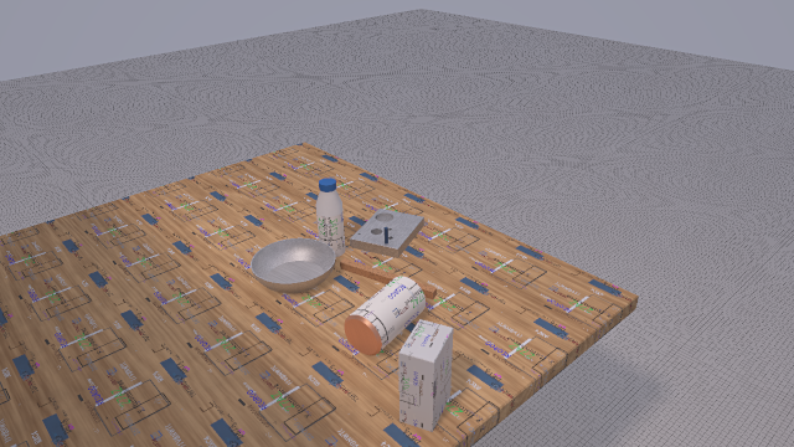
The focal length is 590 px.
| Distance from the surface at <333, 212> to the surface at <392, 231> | 14 cm |
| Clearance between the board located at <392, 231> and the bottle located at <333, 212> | 1 cm |
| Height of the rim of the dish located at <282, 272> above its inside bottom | 3 cm |
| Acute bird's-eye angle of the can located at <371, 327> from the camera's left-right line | 55 degrees |
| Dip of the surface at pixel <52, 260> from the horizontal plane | 0 degrees |
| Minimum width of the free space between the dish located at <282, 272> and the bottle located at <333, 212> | 1 cm |
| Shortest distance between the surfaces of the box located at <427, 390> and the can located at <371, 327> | 7 cm |
